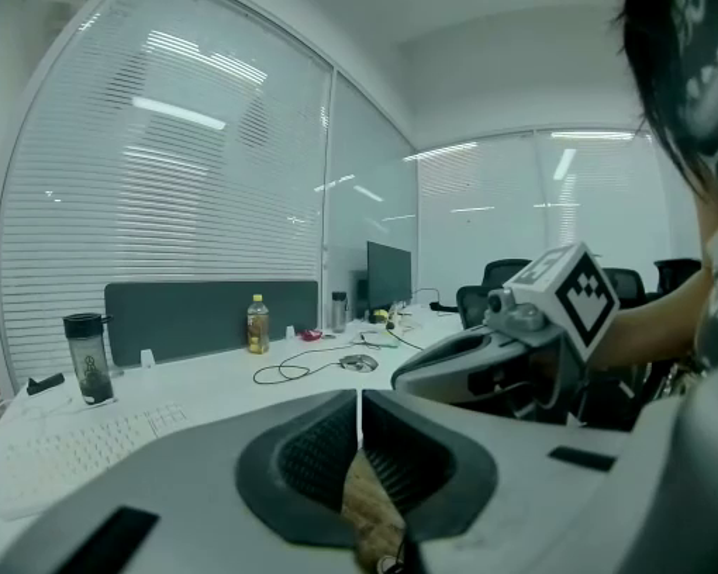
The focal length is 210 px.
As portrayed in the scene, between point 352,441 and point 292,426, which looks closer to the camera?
point 292,426

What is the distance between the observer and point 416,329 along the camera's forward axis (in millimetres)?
1101

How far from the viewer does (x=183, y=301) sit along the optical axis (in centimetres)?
54.9

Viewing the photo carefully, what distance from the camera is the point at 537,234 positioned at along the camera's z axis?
4.702 ft

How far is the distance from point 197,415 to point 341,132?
145.6 cm

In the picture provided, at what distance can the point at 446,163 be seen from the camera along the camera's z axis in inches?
72.78

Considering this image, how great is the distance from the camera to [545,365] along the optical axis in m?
0.120

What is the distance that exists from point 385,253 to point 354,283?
263mm

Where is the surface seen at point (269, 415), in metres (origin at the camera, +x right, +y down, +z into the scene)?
(-0.035, 0.051, 0.072)

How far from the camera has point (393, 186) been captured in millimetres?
1643

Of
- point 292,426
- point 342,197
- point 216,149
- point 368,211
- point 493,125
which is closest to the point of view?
point 292,426

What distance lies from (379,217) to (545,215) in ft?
4.604

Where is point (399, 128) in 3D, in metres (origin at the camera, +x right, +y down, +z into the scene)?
(0.381, -1.477, 1.680)

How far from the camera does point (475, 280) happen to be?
5.776 ft

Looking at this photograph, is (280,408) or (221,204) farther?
(221,204)

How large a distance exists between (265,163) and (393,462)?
39.81 inches

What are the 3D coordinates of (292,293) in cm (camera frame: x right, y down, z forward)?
(-28.9, 2.8, 89.0)

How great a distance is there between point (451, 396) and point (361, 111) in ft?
5.710

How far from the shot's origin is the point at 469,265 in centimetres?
178.8

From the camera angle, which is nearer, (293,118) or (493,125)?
(293,118)

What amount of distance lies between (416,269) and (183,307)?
6.226ft

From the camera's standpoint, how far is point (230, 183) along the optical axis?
676mm

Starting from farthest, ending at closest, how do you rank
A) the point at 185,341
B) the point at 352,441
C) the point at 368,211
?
the point at 368,211, the point at 185,341, the point at 352,441
